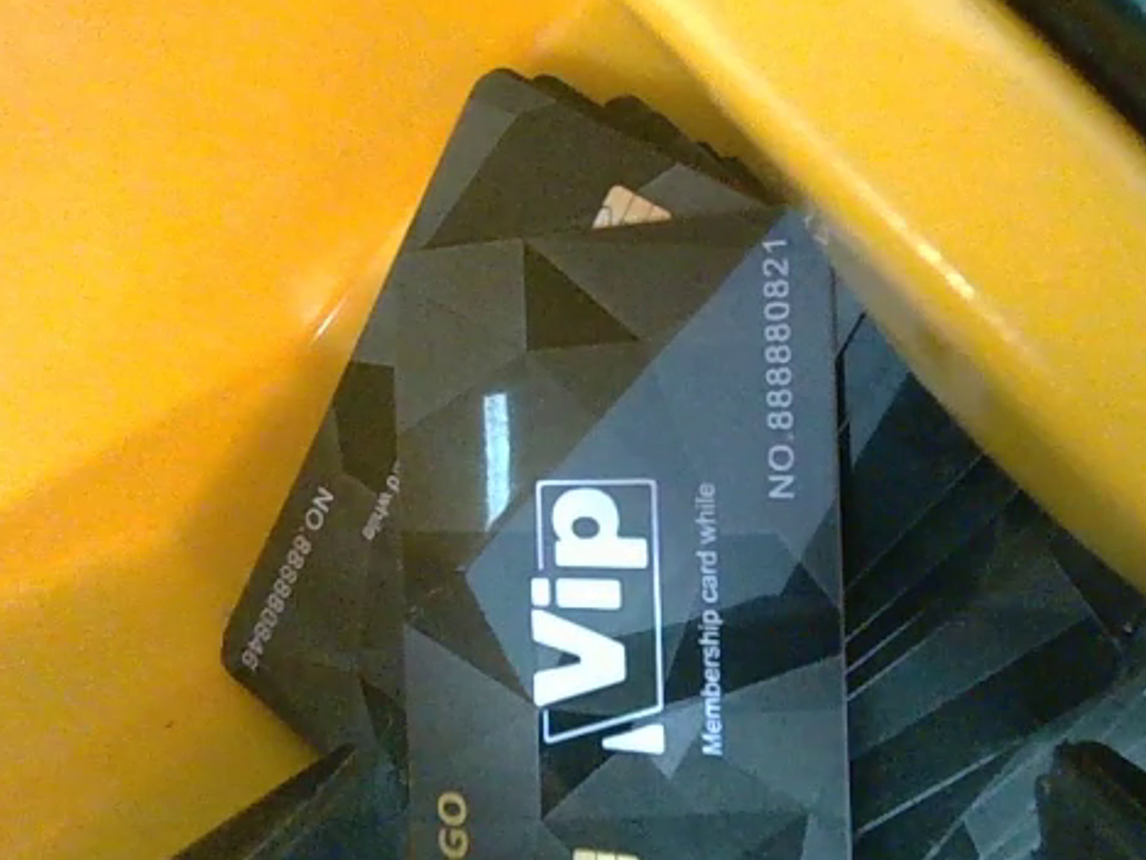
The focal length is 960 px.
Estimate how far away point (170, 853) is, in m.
0.105
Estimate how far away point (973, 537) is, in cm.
10.0
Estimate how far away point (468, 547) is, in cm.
11.0
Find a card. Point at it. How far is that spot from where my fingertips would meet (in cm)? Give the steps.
Where the fingertips would meet: pixel (715, 804), depth ≈ 9.5 cm
Card: pixel (630, 829), depth ≈ 10.9 cm
Forward = object depth - fingertip depth = 10.9 - 9.5 = 1.4 cm
Right of the fingertips ≈ -0.9 cm
Down from the fingertips ≈ 0.8 cm
Total distance = √(forward² + right² + down²) = √(1.4² + (-0.9)² + 0.8²) = 1.8 cm
